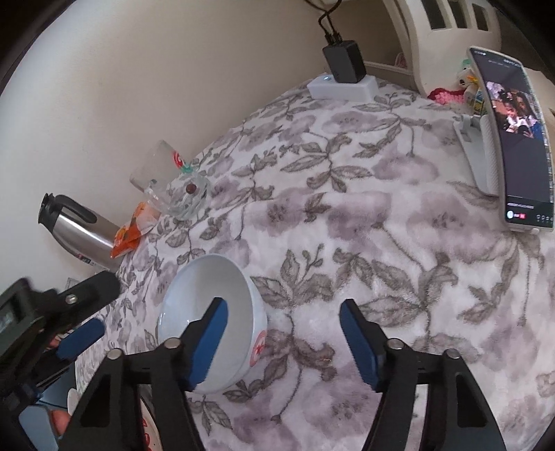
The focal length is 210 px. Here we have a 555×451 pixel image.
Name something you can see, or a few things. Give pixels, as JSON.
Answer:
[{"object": "phone", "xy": [513, 139]}]

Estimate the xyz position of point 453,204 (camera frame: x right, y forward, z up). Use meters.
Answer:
(0.147, 0.136, 0.034)

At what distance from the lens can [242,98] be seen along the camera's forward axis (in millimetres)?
389

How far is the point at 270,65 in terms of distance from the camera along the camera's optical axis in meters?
0.346

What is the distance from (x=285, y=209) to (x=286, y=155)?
92mm

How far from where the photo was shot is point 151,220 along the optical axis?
1.181ft

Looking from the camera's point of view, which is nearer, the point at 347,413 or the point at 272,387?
the point at 347,413

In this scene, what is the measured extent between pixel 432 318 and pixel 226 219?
0.787 ft

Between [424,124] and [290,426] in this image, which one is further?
[424,124]

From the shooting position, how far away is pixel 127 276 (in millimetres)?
357

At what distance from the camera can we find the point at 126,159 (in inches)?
15.23

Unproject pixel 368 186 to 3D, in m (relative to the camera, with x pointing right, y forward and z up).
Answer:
(0.083, 0.187, 0.056)

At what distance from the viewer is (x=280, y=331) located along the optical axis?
6.60 inches

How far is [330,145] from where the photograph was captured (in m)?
0.236

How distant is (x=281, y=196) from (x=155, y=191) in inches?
6.99

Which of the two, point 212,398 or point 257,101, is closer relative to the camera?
point 212,398

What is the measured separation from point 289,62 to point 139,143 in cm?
38.9

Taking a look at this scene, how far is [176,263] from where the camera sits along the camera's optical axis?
0.282 metres
